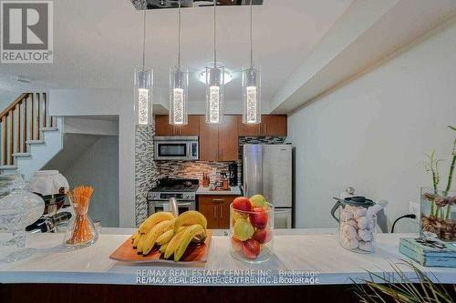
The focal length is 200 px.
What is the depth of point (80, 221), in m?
0.897
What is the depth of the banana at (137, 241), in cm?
86.7
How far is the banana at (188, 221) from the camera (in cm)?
90.1
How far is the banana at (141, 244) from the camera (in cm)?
81.9
